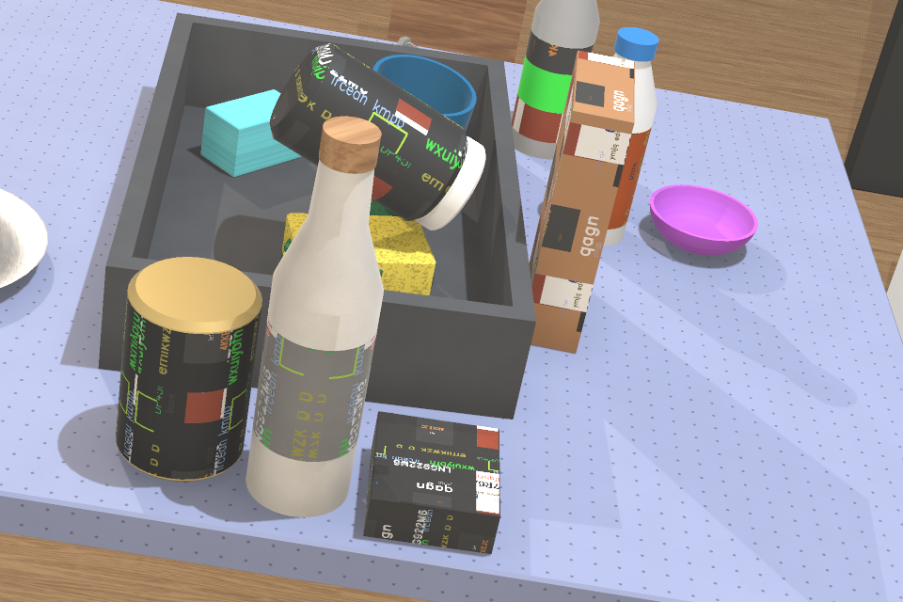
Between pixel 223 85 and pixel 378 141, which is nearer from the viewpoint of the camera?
pixel 378 141

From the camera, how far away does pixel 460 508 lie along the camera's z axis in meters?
0.939

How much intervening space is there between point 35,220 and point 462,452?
0.358 metres

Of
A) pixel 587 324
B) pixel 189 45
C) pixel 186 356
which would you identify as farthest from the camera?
pixel 189 45

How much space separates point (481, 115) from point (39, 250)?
38.8cm

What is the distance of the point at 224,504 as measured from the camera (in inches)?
37.51

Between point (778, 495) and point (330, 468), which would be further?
point (778, 495)

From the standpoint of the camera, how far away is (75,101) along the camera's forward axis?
4.361 feet

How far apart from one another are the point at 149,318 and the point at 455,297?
0.314m

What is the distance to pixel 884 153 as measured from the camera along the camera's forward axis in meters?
3.103

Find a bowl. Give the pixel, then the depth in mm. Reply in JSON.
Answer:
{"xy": [702, 219], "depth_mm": 1327}

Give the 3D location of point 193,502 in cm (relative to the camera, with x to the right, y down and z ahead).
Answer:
(-14.5, 11.3, 95.0)

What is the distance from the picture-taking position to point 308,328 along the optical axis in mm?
887

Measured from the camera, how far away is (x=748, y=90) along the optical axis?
3.453 m

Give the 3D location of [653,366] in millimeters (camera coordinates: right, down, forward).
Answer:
(137, 44, 1149)

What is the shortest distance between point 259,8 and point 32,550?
166.7cm

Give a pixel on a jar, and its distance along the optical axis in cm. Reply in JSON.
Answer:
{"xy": [412, 135], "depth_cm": 110.2}

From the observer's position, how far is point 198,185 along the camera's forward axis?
4.082ft

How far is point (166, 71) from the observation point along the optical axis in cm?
123.0
